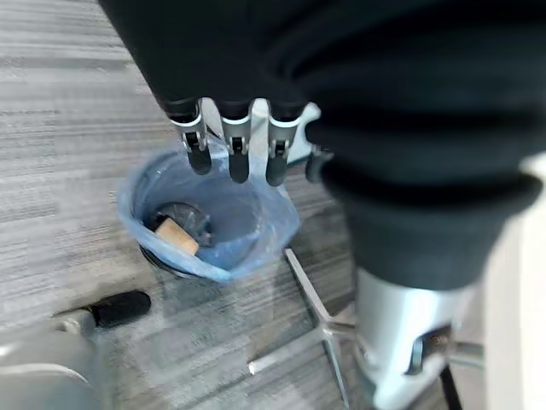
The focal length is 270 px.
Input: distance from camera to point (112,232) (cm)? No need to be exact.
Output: Somewhere near 57 centimeters.
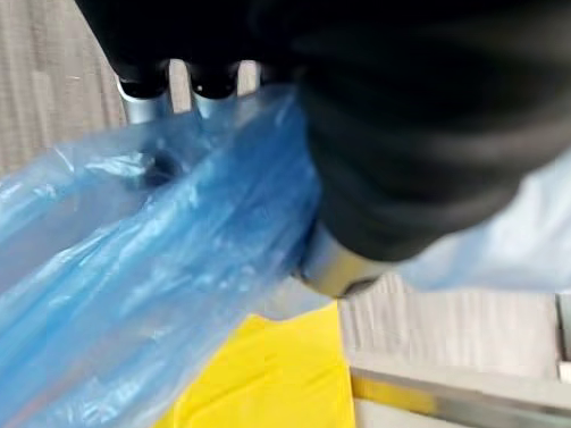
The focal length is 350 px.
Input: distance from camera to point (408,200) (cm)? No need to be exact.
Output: Somewhere near 7 centimeters.
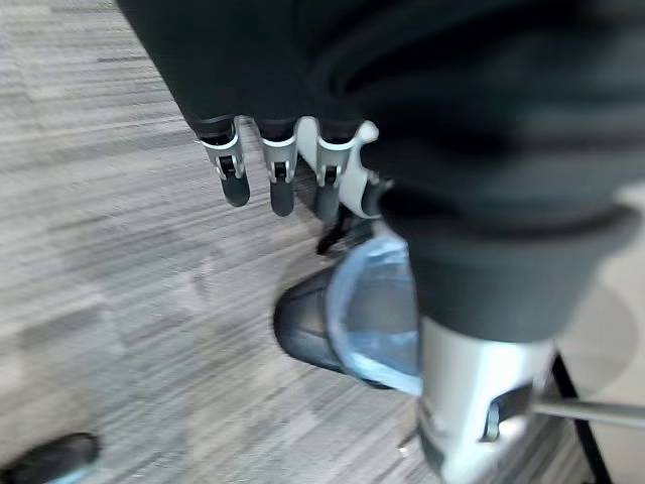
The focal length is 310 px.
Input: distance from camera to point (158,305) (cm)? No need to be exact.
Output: Somewhere near 54 centimeters.
